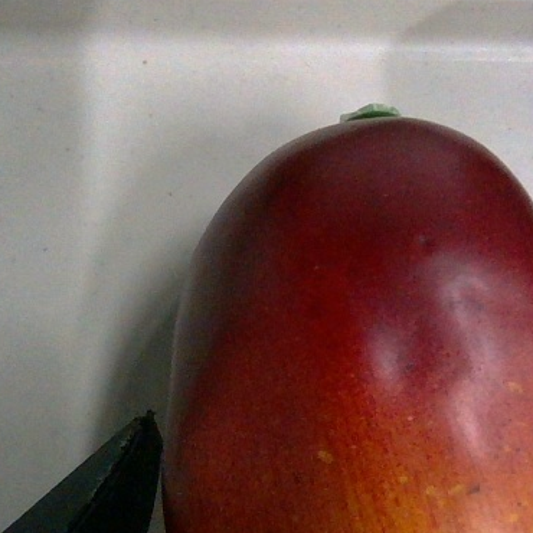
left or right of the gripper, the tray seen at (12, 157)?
left

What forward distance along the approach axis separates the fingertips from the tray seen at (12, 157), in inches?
1.8

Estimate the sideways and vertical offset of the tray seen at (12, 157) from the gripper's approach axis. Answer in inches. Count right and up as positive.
[-3.1, 1.4]

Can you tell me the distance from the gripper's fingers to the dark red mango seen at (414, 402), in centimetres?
3.7

